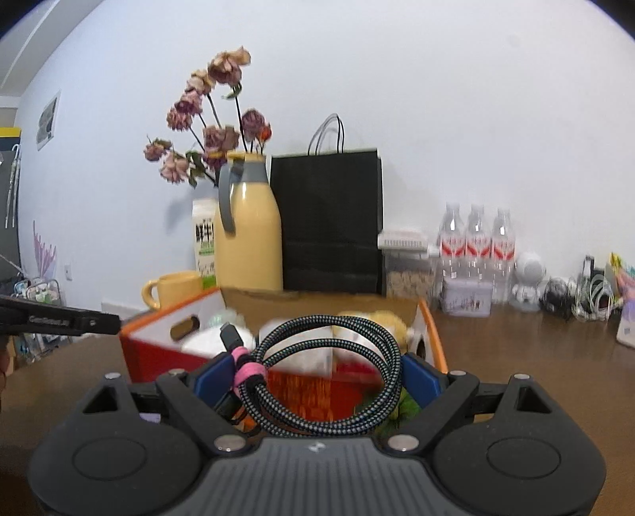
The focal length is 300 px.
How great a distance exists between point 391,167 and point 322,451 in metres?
0.703

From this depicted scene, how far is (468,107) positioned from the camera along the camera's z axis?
554mm

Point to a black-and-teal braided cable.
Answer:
(329, 381)

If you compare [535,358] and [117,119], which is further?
[117,119]

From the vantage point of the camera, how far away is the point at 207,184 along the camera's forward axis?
0.815 meters

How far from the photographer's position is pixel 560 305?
513 mm

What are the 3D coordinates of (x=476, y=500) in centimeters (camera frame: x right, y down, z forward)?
(2.7, 3.7, 3.5)

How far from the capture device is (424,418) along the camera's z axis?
6.6 centimetres

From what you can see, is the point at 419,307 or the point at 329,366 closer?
the point at 329,366

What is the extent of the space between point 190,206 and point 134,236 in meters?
0.325

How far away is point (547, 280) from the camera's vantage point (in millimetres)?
578

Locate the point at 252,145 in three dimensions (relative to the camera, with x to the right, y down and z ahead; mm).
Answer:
(-146, -310, 589)

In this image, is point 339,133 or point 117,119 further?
point 117,119

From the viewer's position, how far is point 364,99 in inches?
24.76

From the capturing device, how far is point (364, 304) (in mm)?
427

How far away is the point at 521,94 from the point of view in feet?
1.618

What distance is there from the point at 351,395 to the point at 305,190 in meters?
0.512

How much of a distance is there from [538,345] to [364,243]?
0.392m
